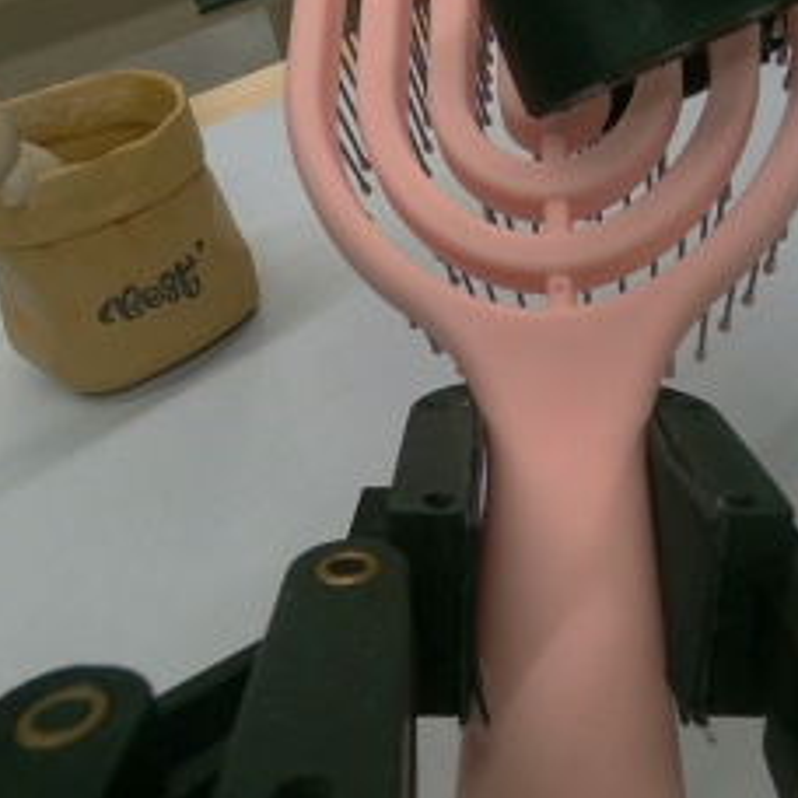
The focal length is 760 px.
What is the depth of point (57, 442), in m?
0.244
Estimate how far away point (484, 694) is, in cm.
8.2
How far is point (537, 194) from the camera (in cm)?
8.4
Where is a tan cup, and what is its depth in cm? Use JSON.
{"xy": [117, 257], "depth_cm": 22.5}
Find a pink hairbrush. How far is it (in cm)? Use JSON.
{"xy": [589, 239], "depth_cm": 8.3}
